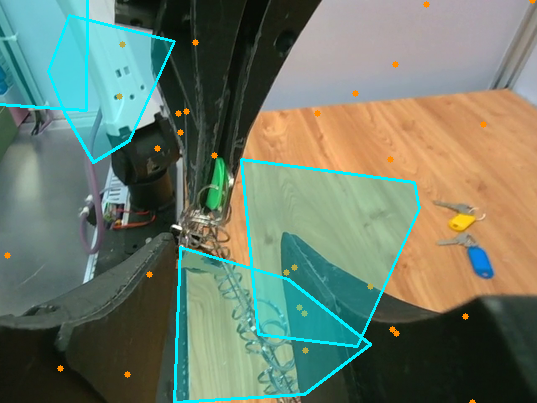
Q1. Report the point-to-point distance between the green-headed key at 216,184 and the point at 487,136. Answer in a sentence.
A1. I'd say 69.9 centimetres.

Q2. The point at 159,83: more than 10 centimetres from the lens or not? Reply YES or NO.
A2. YES.

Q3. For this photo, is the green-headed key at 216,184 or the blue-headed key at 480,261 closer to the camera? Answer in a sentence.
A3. I'd say the green-headed key.

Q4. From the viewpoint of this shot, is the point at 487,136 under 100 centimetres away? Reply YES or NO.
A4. YES.

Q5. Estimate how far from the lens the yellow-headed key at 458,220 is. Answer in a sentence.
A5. It's roughly 53.5 centimetres from the lens.

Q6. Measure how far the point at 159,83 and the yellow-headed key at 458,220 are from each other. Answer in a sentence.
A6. I'd say 49.2 centimetres.

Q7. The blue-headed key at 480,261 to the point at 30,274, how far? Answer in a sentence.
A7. I get 58.1 centimetres.

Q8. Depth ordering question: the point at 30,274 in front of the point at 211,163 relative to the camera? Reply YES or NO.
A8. NO.

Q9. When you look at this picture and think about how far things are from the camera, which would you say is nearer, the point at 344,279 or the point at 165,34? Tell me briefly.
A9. Going with the point at 344,279.

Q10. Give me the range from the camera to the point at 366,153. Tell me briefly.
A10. Roughly 65.3 centimetres from the viewpoint.

